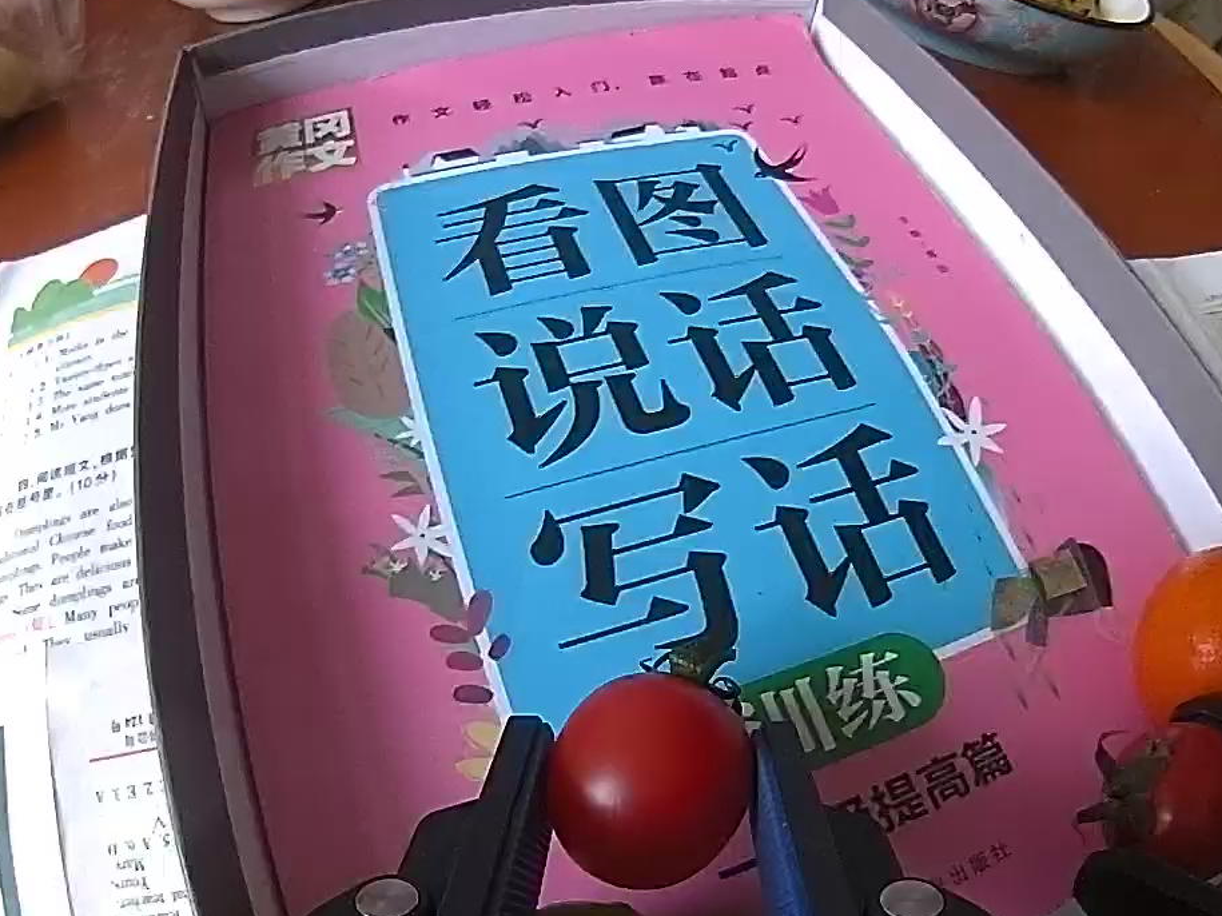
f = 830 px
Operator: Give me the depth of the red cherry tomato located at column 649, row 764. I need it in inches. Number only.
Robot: 4.1
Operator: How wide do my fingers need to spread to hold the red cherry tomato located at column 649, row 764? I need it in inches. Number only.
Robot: 1.1
